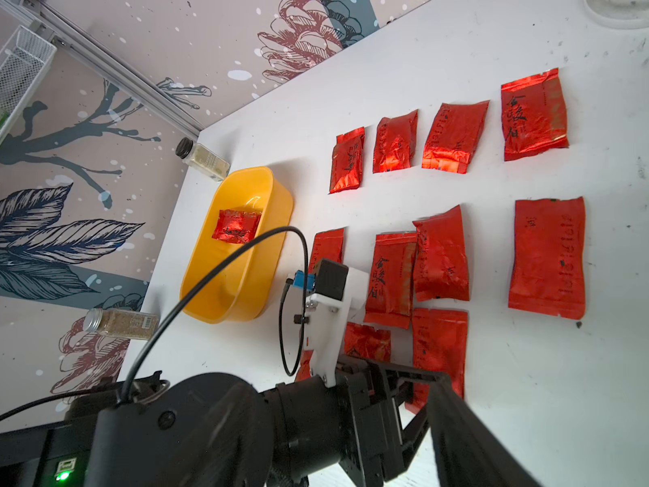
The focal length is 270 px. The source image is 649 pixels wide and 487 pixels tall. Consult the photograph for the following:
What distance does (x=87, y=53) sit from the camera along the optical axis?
2.197ft

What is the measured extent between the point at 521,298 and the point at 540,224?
2.69 inches

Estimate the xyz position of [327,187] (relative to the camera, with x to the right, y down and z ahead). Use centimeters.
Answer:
(0.7, -8.6, 44.9)

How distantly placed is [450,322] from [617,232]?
0.158 m

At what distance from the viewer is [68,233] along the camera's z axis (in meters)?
0.645

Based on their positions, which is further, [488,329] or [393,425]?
[488,329]

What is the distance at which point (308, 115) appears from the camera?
548 mm

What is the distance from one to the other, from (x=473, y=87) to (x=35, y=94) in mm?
869

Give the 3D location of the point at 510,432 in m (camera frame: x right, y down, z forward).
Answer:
(0.158, 0.150, 0.225)

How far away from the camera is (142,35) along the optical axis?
65.6cm

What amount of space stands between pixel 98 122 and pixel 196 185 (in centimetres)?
26.3

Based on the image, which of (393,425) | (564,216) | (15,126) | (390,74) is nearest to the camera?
(393,425)

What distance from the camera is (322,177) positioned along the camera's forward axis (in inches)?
18.29

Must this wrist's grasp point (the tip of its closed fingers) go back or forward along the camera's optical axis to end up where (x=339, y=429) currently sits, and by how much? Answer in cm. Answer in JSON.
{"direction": "forward", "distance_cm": 8.9}

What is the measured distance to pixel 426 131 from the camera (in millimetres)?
372

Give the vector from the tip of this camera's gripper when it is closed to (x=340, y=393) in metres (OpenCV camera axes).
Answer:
(0.006, 0.047, 0.095)

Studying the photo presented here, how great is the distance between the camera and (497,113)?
321 millimetres

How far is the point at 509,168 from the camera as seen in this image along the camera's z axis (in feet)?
0.961

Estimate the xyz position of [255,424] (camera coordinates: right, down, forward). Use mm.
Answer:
(-26, 66, 108)

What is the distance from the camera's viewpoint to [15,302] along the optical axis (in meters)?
0.580

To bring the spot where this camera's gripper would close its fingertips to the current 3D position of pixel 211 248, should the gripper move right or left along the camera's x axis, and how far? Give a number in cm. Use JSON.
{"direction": "left", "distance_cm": 21.0}

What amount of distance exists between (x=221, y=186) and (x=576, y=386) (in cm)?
53.8

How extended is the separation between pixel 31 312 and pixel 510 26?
0.973 meters

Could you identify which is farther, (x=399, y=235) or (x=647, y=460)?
(x=399, y=235)

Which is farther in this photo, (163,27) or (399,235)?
(163,27)

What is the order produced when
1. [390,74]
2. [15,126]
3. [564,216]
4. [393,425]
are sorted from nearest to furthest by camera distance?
[393,425] < [564,216] < [390,74] < [15,126]

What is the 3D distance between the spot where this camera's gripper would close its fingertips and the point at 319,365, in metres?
0.126
